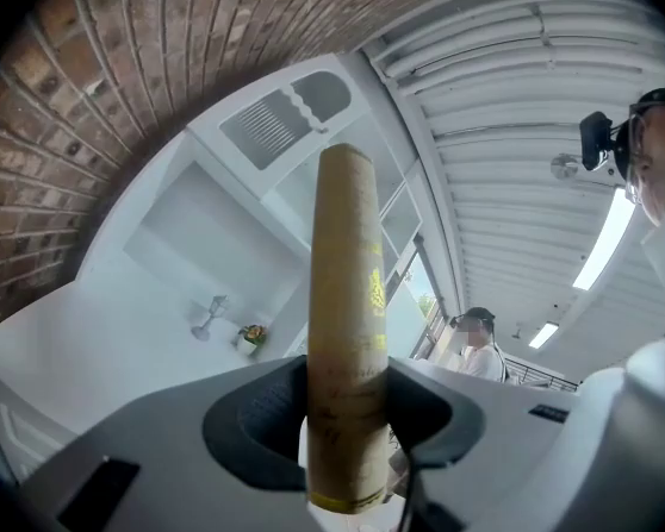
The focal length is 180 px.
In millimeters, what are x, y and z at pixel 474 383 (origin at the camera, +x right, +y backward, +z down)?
(62, -56, 51)

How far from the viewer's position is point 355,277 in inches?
3.88

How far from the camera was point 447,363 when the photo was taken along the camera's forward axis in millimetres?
3345

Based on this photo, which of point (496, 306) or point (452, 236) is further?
point (496, 306)

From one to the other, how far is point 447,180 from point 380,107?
3.565 ft

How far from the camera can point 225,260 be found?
0.703 metres

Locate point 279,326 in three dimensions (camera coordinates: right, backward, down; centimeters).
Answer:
(-23.2, -74.4, 26.4)

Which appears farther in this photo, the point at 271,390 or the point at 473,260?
the point at 473,260

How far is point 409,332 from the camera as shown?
2749 mm

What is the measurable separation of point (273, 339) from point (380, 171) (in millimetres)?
1000

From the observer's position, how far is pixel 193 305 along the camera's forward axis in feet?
2.016

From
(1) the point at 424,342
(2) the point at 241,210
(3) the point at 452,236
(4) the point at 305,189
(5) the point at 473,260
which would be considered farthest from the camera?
(1) the point at 424,342

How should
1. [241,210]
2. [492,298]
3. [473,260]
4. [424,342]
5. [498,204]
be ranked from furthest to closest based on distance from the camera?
[424,342] → [492,298] → [473,260] → [498,204] → [241,210]

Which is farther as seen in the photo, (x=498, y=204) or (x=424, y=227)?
(x=424, y=227)

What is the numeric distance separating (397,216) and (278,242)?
764mm

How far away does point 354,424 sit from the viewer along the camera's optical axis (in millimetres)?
77

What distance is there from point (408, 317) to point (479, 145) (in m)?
2.398

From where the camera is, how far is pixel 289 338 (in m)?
0.663

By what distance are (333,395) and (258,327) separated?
0.743 meters

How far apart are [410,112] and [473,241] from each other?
184.9 centimetres

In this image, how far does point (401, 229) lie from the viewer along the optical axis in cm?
106.6

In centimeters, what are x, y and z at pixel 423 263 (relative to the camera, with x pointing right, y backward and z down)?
(143.1, -262.9, -4.4)

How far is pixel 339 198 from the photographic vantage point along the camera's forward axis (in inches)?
4.33
